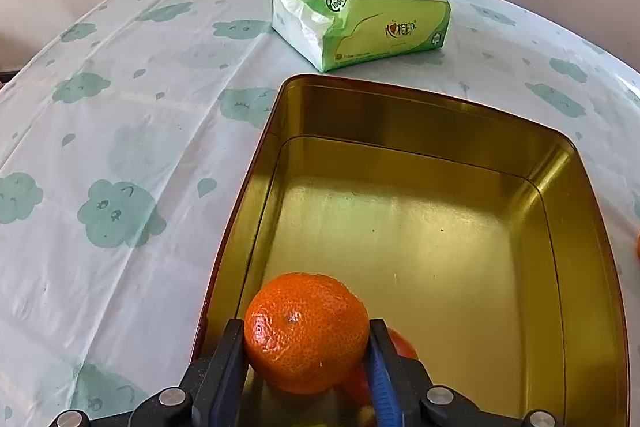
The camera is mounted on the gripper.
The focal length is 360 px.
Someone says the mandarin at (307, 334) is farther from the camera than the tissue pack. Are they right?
No.
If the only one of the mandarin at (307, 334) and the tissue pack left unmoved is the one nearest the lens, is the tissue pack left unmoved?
No.
